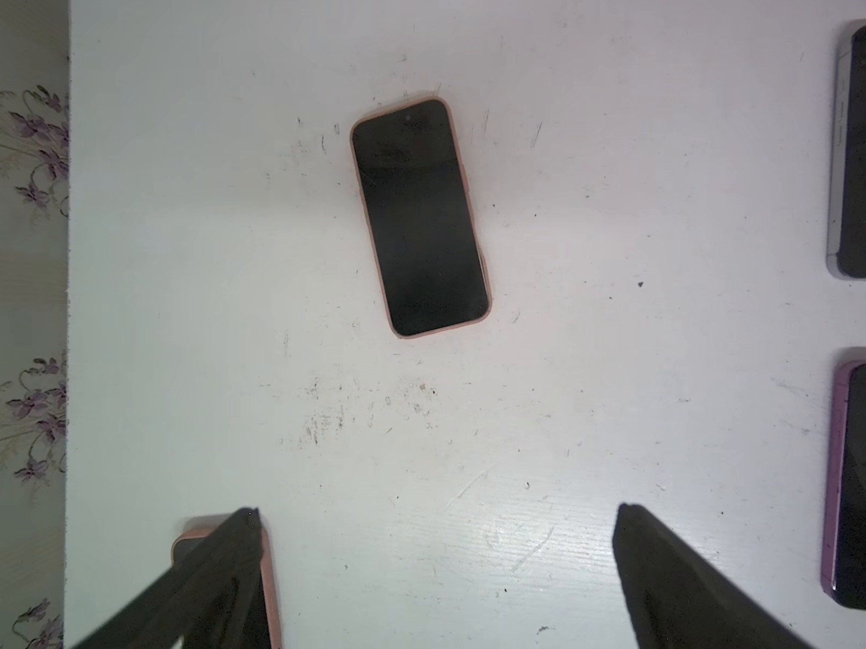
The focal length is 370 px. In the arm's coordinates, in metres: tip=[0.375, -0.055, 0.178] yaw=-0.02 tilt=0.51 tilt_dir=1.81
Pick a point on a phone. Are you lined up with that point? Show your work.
Phone: pixel (406, 150)
Spot straight below the gripper: (470, 403)
Offset right in the picture ~ -0.041 m
Offset up in the picture ~ 0.167 m
Picture right, in the arm's axes = (cos(yaw), sin(yaw)) = (cos(-0.02), sin(-0.02)) = (1.000, -0.020)
Picture up, in the arm's axes = (-sin(yaw), cos(yaw)) = (0.020, 1.000)
Move = offset right * picture right + offset up * picture up = -0.041 * (1.000, -0.020) + 0.167 * (0.020, 1.000) = (-0.038, 0.168) m
Goal = tip + move = (0.375, -0.055) + (-0.038, 0.168) = (0.337, 0.113) m
Distance to move = sqrt((-0.038)**2 + 0.168**2) = 0.172 m
Lined up (within 0.02 m)? 0.172 >= 0.02, so no
